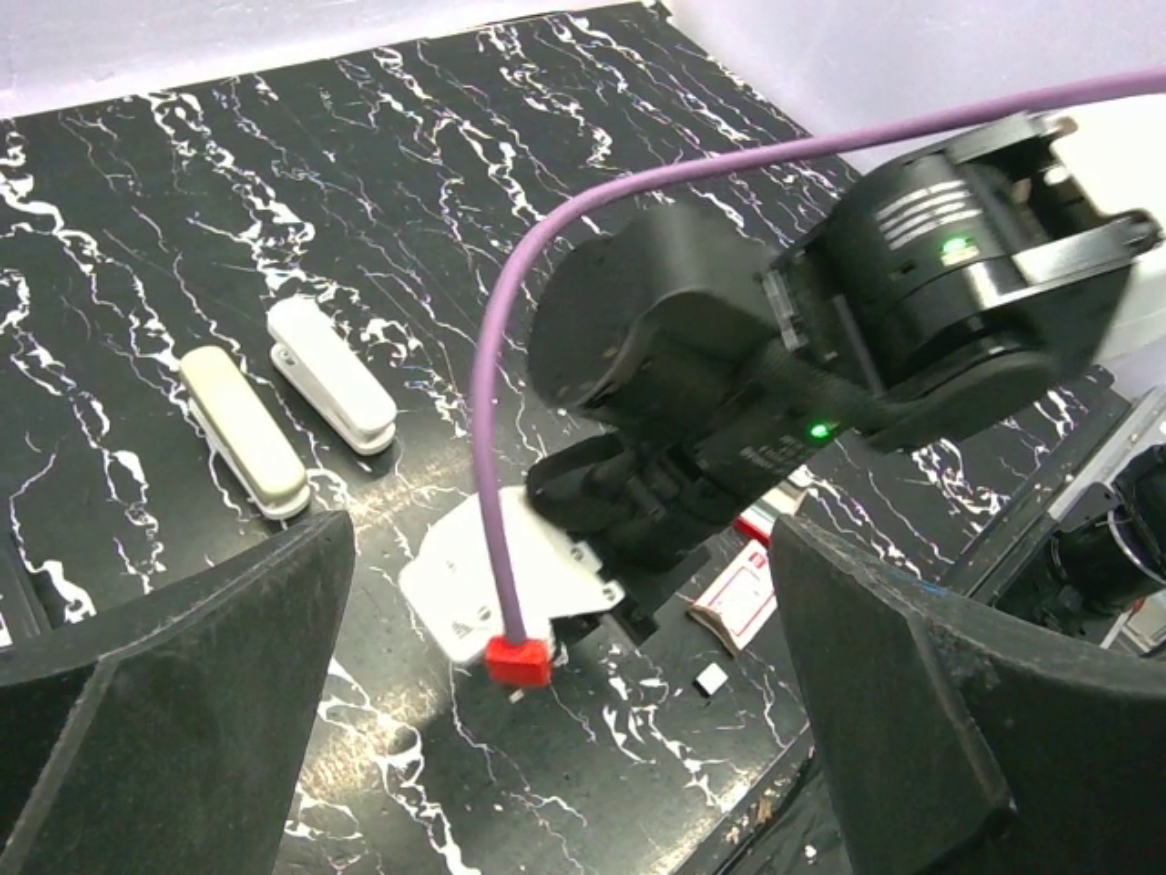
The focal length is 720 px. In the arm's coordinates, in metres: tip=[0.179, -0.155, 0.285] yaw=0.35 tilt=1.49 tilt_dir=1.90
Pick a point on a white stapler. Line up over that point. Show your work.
White stapler: at (317, 363)
Spot straight below the gripper: (495, 660)
Error right in the picture ~ -0.100 m
Error up in the picture ~ 0.218 m
Picture right, in the arm's axes = (cos(yaw), sin(yaw)) = (cos(0.35), sin(0.35)) = (0.939, 0.343)
Picture up, in the arm's axes = (-sin(yaw), cos(yaw)) = (-0.343, 0.939)
Move = error right * picture right + error up * picture up = -0.100 * (0.939, 0.343) + 0.218 * (-0.343, 0.939) = (-0.169, 0.170) m
Goal = tip + move = (0.179, -0.155) + (-0.169, 0.170) = (0.010, 0.015) m
Length of the move = sqrt((-0.169)**2 + 0.170**2) = 0.240 m
Lined up to begin with (within 0.02 m)? 0.240 >= 0.02, so no
